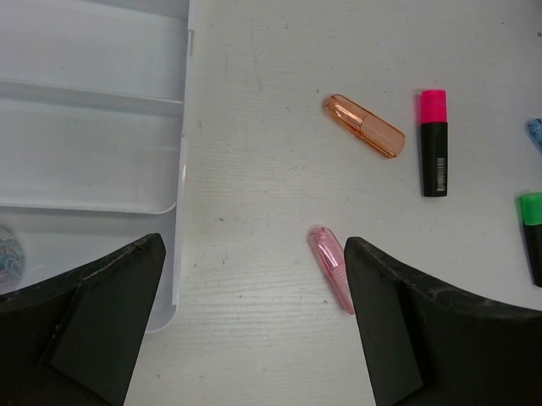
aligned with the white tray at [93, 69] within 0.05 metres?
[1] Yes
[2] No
2
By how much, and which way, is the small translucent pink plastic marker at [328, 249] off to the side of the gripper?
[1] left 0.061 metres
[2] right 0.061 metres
2
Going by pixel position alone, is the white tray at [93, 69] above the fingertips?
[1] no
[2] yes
2
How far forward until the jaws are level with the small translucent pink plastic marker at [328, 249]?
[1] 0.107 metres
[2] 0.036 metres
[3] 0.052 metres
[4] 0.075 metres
4
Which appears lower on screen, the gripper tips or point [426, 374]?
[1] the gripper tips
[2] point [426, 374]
2
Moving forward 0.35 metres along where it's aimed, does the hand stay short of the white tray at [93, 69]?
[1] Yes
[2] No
2
